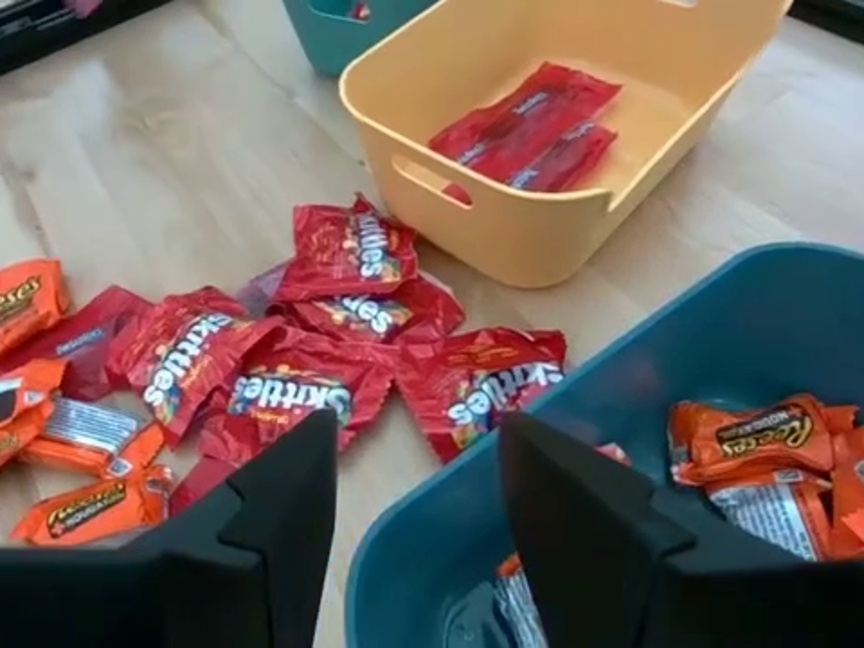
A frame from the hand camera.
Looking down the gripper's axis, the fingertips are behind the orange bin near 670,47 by 27.7 cm.
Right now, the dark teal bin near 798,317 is 17.8 cm from the gripper tips.
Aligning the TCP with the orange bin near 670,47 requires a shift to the right.
